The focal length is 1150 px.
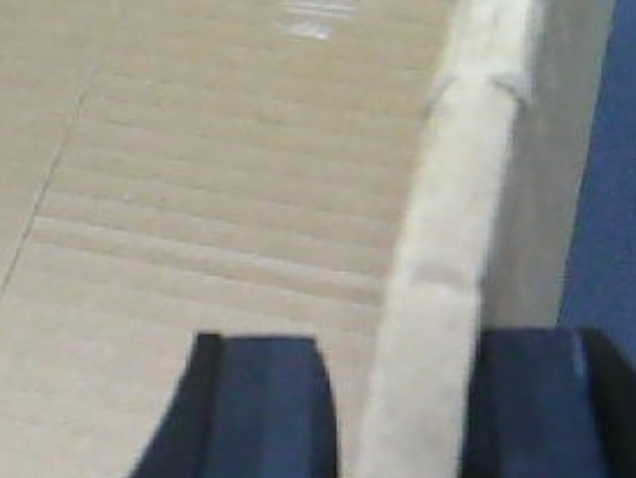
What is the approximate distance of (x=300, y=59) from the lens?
1.104 feet

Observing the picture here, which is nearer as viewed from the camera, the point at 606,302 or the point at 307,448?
the point at 307,448

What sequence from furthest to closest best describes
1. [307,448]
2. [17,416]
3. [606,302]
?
[606,302] > [17,416] > [307,448]

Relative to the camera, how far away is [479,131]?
0.093 meters

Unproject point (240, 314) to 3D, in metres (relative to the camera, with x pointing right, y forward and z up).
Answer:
(-0.020, 0.307, -0.019)

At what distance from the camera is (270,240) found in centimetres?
31.6

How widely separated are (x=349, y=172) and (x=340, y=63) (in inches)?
1.37

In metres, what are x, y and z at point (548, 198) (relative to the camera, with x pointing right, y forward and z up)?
(0.028, 0.139, 0.005)

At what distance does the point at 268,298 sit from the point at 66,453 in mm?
63

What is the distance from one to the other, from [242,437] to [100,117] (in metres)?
0.261

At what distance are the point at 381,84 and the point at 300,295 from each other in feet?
0.228

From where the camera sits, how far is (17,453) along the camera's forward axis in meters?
0.305

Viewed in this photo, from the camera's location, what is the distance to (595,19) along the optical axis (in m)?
0.184

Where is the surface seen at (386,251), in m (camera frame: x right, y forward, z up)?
(0.019, 0.322, -0.004)

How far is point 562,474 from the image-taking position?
0.086 m

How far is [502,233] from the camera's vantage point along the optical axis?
9.8 cm

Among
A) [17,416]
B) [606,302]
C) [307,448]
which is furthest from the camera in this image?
[606,302]

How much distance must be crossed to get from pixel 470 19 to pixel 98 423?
22.8 cm

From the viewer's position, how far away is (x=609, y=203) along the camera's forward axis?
425 mm

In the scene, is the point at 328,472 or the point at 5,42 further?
the point at 5,42

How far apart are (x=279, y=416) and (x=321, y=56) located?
0.252 meters

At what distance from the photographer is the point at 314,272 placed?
312 mm

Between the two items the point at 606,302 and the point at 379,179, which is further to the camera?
the point at 606,302
